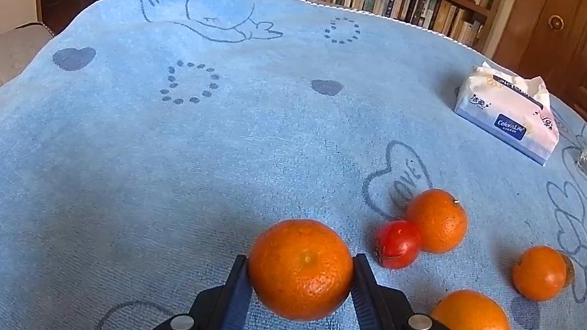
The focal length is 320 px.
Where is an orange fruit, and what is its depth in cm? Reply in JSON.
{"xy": [299, 264], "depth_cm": 10.2}
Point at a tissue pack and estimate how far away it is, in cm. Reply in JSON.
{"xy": [507, 104], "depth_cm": 27.6}
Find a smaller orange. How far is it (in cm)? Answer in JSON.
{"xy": [541, 268], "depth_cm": 15.0}
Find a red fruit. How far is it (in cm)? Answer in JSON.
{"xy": [399, 241], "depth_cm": 15.5}
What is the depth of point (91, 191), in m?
0.15
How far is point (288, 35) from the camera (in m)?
0.37
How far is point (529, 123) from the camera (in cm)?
26.9
